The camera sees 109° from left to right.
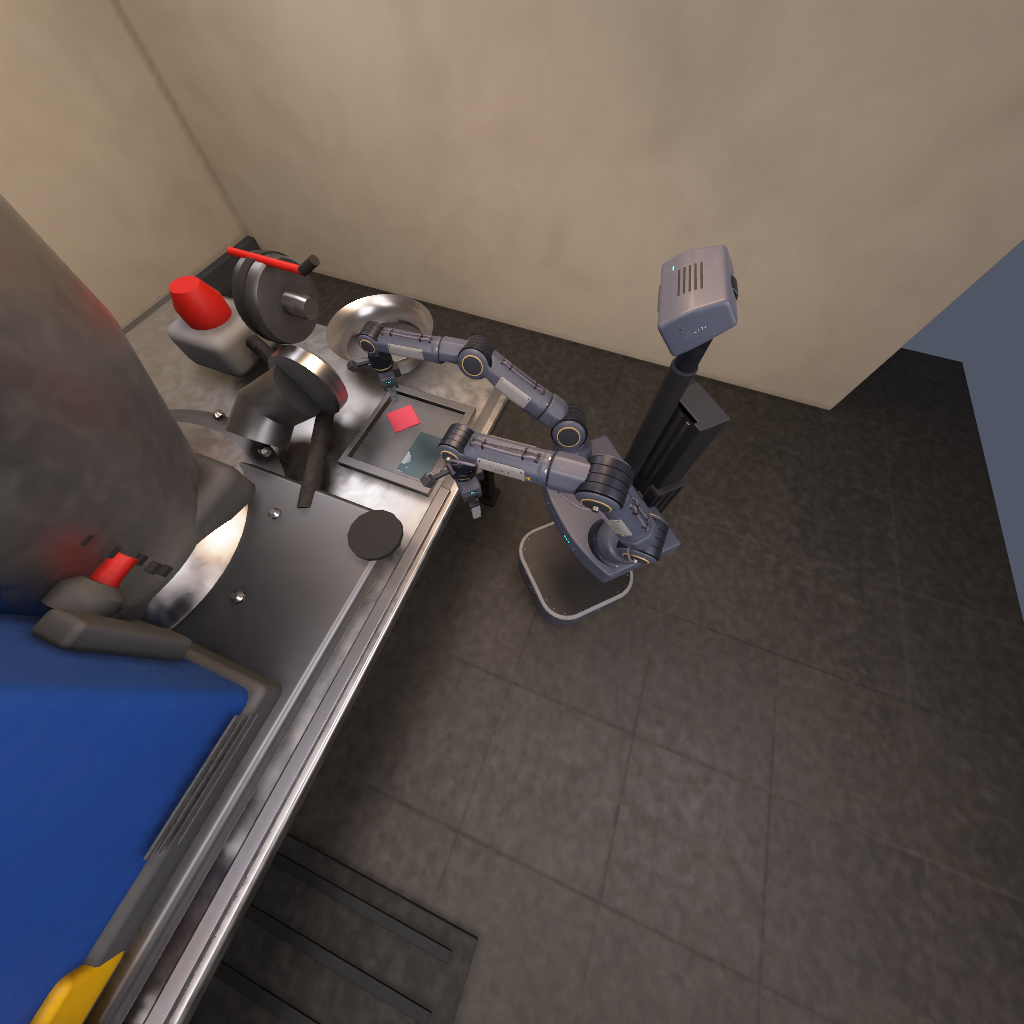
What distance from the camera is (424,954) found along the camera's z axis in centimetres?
133.1

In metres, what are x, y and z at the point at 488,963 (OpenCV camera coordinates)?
(-0.086, 1.657, 1.340)

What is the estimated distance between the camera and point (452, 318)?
9.640 ft

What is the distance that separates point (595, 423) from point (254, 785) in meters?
2.35

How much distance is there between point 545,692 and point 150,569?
1.53 m

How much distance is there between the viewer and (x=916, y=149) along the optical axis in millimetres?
1490

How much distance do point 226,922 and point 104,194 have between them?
3.75 metres

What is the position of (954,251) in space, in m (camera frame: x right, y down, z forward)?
(2.048, -1.206, 1.690)

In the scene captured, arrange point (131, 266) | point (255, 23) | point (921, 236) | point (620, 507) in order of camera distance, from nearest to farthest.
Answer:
1. point (620, 507)
2. point (921, 236)
3. point (255, 23)
4. point (131, 266)

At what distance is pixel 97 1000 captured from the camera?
0.68 meters

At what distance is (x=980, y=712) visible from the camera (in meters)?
1.72

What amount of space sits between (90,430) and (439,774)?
1656 mm

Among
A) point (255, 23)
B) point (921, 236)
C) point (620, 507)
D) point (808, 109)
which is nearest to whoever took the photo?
point (620, 507)

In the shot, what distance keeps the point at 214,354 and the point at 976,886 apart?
3.60 meters

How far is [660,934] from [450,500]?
1.81m

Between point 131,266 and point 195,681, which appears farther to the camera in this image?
point 131,266

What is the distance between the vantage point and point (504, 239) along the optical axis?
2374 millimetres

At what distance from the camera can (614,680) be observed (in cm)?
176.7

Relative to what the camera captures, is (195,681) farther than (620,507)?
Yes

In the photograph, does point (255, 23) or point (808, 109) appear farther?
point (255, 23)

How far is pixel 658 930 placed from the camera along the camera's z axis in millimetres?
1383

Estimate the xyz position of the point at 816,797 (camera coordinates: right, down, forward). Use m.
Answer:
(1.310, 1.228, 1.571)

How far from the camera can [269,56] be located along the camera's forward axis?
6.608 feet
